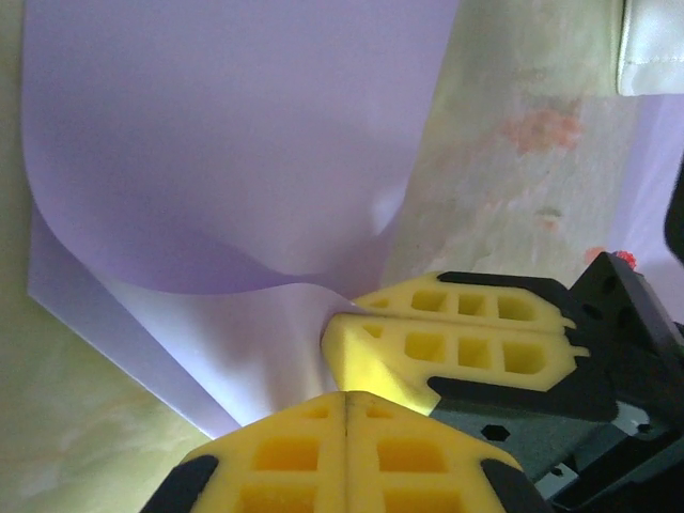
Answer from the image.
- what is distance of the surface at (65, 274) to the camera
- ~70 millimetres.
- depth of the surface at (269, 330)
- ~108 millimetres.
- Tell me the distance from the viewpoint to the surface at (650, 415).
- ~90 millimetres.
